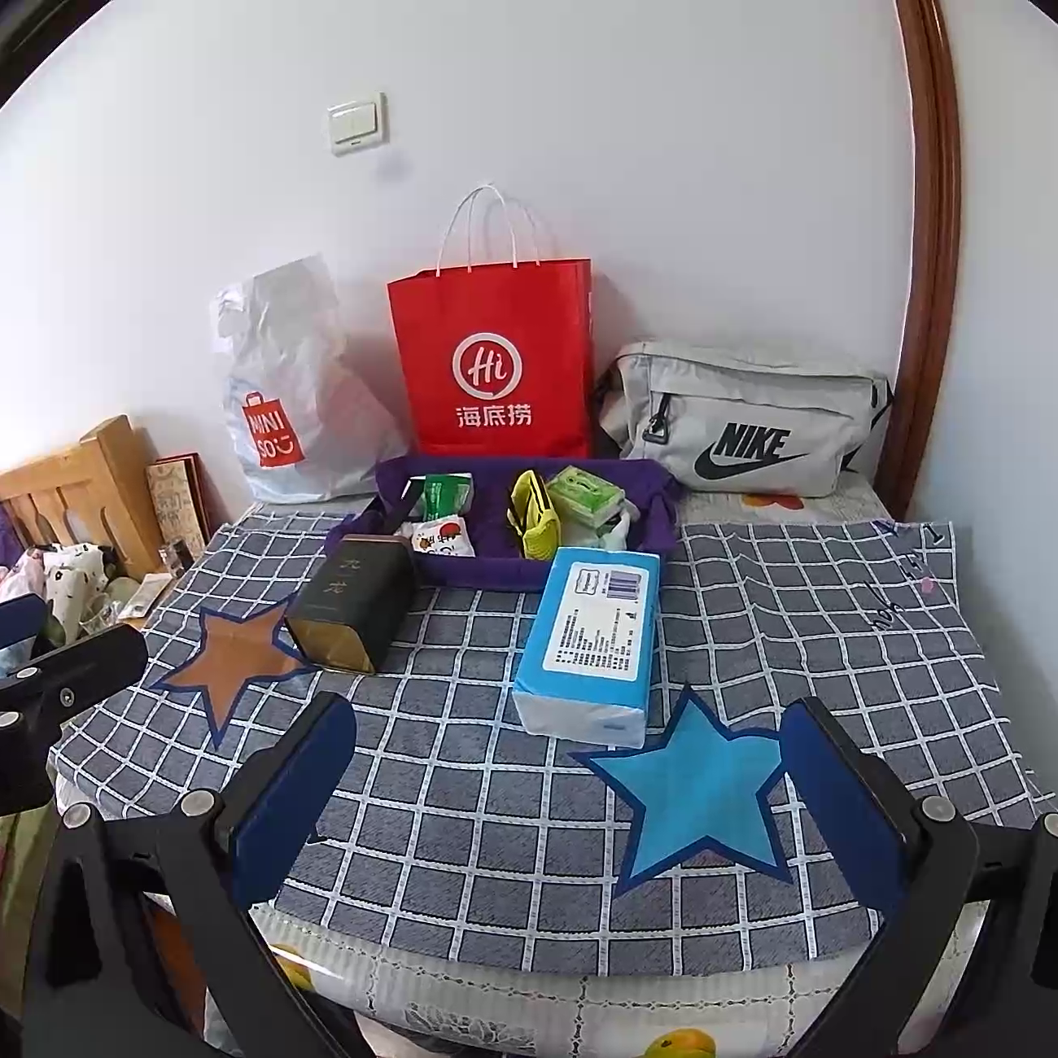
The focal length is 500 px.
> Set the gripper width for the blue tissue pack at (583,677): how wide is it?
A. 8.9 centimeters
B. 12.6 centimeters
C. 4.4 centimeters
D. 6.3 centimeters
A.
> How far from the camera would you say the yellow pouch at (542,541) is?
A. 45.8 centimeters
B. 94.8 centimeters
A.
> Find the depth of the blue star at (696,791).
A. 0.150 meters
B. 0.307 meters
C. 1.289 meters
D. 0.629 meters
B.
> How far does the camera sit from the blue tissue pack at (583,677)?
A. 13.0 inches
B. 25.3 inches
A.
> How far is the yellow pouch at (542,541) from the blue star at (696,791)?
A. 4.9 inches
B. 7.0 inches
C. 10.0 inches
C.
